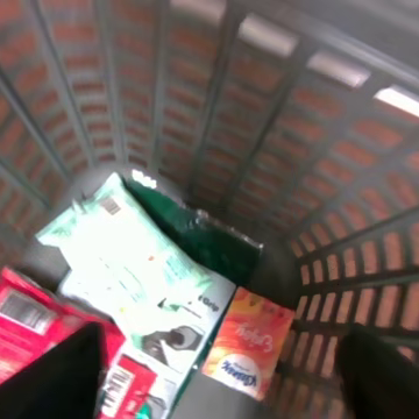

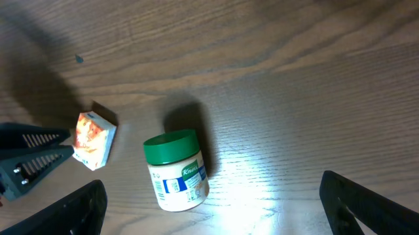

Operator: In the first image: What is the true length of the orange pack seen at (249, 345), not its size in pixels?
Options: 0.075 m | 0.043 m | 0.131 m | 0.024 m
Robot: 0.075 m
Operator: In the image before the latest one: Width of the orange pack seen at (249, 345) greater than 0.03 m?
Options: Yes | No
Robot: Yes
